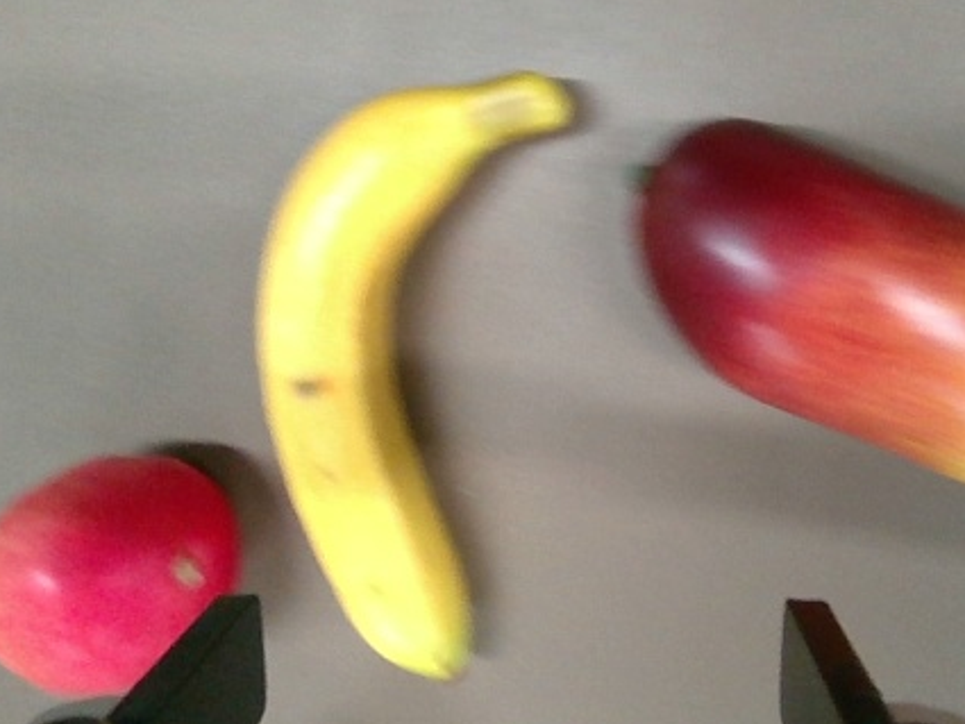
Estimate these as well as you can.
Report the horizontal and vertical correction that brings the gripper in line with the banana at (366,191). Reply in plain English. You'd go 1.9 inches left and 3.5 inches up.
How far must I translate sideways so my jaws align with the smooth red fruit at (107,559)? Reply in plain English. About 5.1 inches left, I think.
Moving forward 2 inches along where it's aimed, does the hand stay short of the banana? yes
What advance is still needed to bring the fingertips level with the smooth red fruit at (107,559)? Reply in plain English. 3.7 inches or so.
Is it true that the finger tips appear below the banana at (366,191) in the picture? Yes.
